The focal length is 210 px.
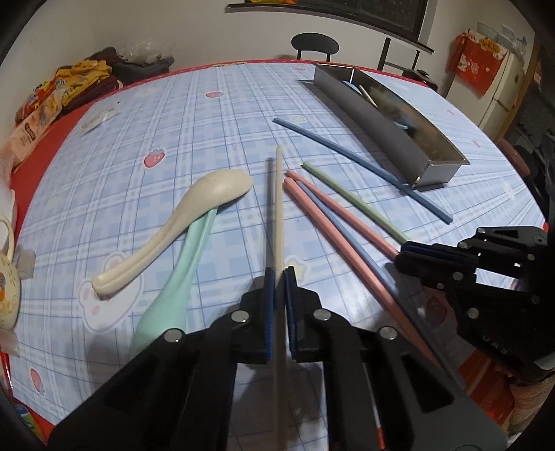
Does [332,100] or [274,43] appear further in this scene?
[274,43]

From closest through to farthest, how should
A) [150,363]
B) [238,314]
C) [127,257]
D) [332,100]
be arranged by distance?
[150,363]
[238,314]
[127,257]
[332,100]

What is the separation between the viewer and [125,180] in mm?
171

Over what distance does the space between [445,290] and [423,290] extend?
0.107 ft

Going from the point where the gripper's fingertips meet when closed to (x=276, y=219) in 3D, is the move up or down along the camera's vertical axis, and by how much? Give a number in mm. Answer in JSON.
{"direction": "up", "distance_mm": 37}

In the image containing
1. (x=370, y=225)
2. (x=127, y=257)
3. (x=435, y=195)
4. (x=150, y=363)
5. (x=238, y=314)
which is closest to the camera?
(x=150, y=363)

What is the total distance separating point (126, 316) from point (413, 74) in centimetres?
162.4

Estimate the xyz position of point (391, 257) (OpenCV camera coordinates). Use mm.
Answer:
(85, 26, 143)

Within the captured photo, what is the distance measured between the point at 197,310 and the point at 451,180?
12.27 inches

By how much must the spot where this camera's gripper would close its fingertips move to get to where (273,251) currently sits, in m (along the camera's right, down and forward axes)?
(-0.002, -0.016, 0.010)

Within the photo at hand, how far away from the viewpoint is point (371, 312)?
12.1 centimetres

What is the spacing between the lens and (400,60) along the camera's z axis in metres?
1.056

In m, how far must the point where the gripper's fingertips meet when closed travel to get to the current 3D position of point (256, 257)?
0.020

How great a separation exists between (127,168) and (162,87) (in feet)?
0.838

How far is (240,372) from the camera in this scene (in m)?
0.097

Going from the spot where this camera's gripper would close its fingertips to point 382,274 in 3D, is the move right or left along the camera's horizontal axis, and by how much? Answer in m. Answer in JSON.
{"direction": "right", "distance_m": 0.073}

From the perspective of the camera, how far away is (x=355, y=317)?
11.9cm

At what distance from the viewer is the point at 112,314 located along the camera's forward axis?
0.342 ft

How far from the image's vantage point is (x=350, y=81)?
33.5 centimetres

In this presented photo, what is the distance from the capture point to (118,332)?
99mm

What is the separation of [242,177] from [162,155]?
102mm

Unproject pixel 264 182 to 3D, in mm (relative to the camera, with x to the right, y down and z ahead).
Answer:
(-11, -34, 176)

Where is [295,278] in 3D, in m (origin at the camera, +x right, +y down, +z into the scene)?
(0.009, 0.029, 0.106)

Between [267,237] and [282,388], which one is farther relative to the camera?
[267,237]

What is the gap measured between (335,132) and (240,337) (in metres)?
0.233

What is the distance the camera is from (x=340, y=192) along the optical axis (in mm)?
173

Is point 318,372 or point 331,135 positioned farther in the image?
point 331,135
